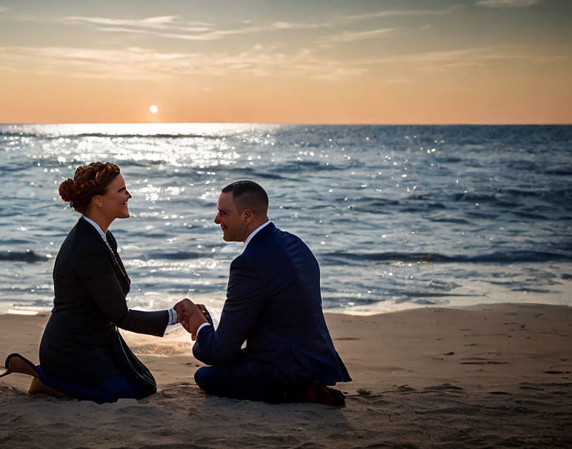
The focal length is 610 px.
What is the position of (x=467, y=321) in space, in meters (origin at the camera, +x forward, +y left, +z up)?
(7.80, -2.31, -1.23)

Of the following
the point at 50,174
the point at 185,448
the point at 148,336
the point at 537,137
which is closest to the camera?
the point at 185,448

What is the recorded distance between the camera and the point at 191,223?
697 inches

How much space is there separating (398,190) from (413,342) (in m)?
20.2

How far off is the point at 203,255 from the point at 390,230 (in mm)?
5987

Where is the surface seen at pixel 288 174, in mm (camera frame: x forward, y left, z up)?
(33259, -141, 2710)

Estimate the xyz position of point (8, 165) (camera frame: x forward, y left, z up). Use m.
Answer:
(35.35, 15.93, 3.38)

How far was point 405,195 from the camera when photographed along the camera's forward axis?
24915 mm

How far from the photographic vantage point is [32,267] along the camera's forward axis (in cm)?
1174

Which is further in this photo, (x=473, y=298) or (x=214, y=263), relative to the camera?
(x=214, y=263)

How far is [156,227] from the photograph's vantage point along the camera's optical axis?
55.8ft

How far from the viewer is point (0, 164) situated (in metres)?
36.1

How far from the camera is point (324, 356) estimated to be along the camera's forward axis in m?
3.96

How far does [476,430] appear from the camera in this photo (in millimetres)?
3586

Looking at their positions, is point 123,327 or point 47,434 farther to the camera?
point 123,327

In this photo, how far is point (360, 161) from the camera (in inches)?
1722

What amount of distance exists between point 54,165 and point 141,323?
36.0m

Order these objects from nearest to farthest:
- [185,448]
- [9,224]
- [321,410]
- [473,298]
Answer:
1. [185,448]
2. [321,410]
3. [473,298]
4. [9,224]

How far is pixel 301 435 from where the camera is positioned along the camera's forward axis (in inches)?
137

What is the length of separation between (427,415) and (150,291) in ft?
22.2

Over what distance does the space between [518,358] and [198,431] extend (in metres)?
3.81

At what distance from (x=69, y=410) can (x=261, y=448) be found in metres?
1.33

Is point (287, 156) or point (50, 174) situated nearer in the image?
point (50, 174)
